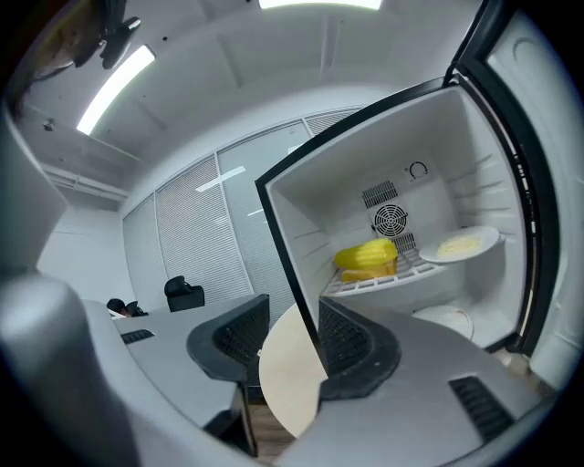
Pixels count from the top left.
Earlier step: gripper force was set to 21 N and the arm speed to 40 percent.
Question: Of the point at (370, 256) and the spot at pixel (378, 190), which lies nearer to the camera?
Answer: The point at (370, 256).

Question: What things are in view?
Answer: An open mini fridge with a yellow item and a white plate inside, a round table, window blinds, ceiling lights and the gripper's dark fingers are in view.

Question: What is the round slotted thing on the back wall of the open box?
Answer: A fan vent

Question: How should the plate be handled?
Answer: Grip it by the rim and keep it level so the food on it doesn't slide off.

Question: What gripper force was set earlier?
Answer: The gripper force was set to 21 N.

